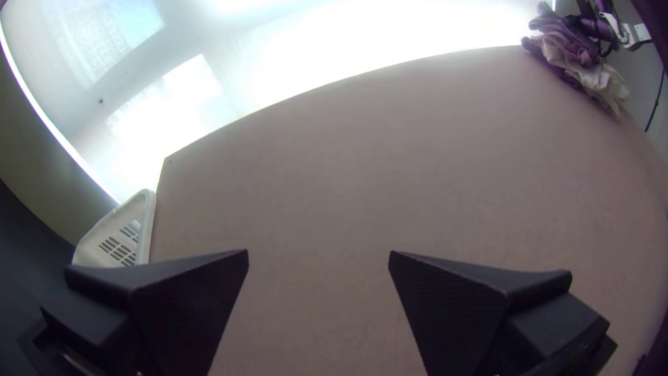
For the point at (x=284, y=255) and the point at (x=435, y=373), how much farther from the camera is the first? 18.6 centimetres
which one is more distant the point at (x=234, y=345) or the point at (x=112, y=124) the point at (x=112, y=124)
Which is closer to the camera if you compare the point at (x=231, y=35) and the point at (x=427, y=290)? the point at (x=427, y=290)
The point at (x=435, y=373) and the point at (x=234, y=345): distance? 21.0 centimetres
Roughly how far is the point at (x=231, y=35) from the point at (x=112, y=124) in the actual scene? 40.4 centimetres
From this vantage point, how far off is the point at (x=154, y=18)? 33.6 centimetres
